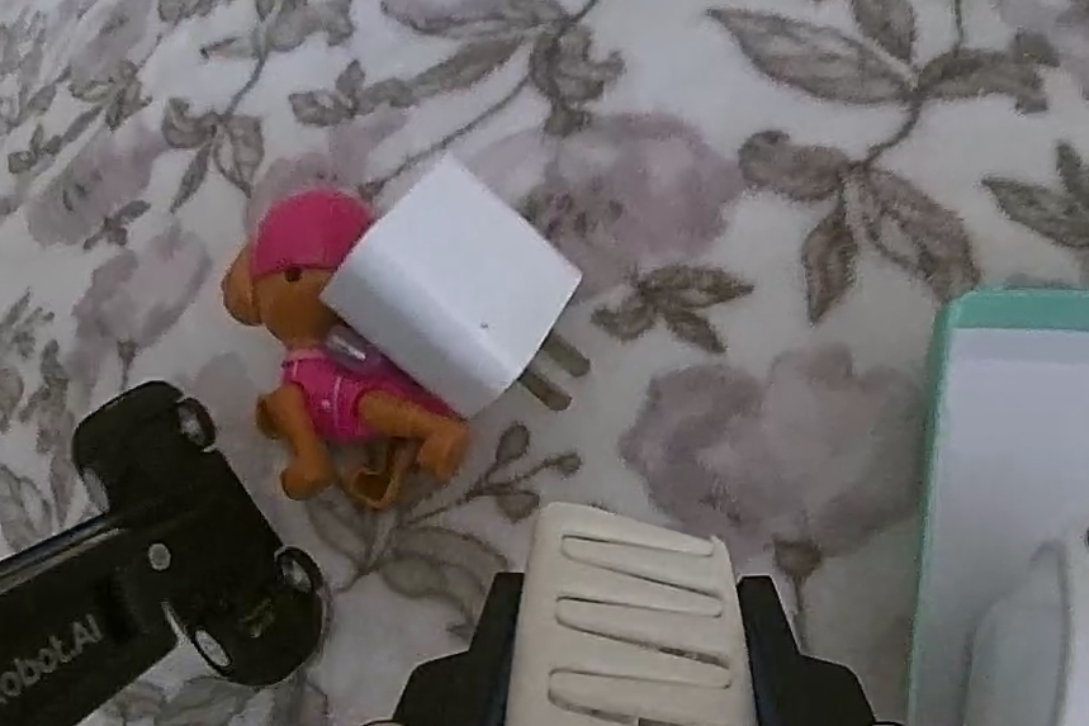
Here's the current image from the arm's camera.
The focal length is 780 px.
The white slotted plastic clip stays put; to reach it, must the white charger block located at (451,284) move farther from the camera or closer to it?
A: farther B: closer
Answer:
B
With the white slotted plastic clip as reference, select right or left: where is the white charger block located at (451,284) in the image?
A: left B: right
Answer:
A
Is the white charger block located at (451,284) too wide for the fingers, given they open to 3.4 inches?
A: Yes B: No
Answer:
B
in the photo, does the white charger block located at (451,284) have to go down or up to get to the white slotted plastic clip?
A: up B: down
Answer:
B
